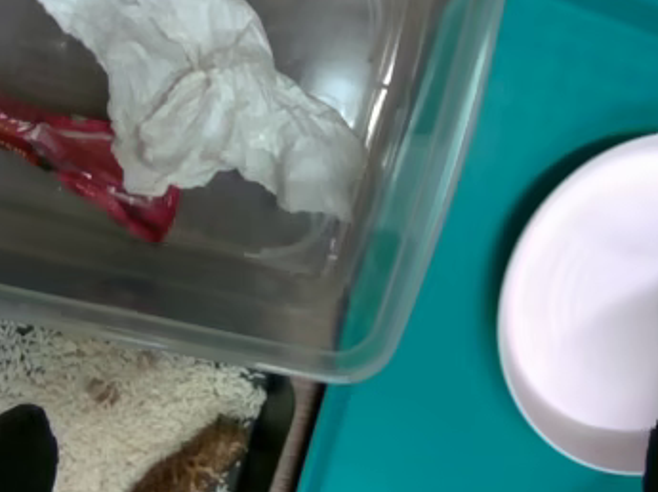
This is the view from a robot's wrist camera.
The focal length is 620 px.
The end effector points straight at the large teal serving tray @ (x=437, y=483) after shifting 0.048 m to the right and 0.212 m down.
Counting only the direction the gripper points, the red wrapper @ (x=65, y=143) is ahead of the jaw tips by 0.172 m.
Relative to the end effector, the red wrapper @ (x=65, y=143) falls on the left.
